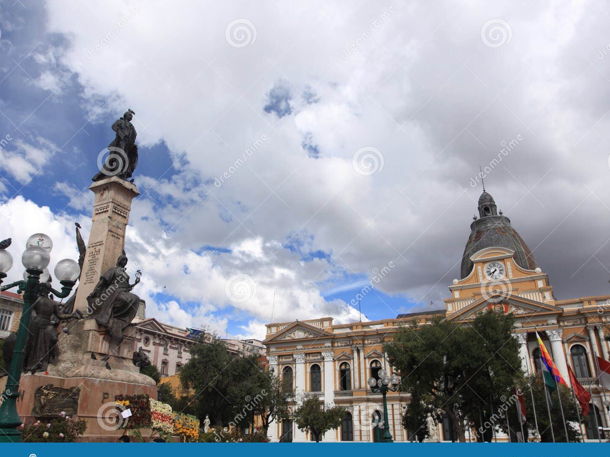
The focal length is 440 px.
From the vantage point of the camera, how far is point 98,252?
10.3 meters

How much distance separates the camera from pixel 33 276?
6360 millimetres

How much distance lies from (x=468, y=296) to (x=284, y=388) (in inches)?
708

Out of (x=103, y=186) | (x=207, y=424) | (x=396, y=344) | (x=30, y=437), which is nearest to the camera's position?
(x=30, y=437)

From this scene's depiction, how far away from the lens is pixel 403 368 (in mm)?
26368

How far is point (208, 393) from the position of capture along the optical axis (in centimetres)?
3279

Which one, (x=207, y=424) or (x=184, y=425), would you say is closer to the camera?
(x=184, y=425)

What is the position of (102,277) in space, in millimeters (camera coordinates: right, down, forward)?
(-4328, 1059, 9499)

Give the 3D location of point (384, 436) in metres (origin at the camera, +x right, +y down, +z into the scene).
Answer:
(2.79, 7.29, 15.46)

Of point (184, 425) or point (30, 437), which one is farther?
point (184, 425)

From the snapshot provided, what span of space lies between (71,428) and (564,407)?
28480 mm

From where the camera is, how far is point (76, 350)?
29.6 ft

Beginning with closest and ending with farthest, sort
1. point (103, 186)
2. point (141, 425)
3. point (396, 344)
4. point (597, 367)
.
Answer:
1. point (141, 425)
2. point (103, 186)
3. point (396, 344)
4. point (597, 367)

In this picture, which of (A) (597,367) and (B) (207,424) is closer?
(B) (207,424)

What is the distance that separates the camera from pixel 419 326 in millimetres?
32402

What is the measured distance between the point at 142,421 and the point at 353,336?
34.6 metres

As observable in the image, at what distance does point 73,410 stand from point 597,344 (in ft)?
121

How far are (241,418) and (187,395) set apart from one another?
38.9 feet

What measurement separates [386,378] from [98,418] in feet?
36.0

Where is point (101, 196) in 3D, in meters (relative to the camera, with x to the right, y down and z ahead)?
(-5.07, -0.79, 11.10)

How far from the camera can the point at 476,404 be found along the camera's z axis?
2495 cm

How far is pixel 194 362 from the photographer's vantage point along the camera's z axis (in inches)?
1328

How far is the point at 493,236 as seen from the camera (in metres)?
42.6
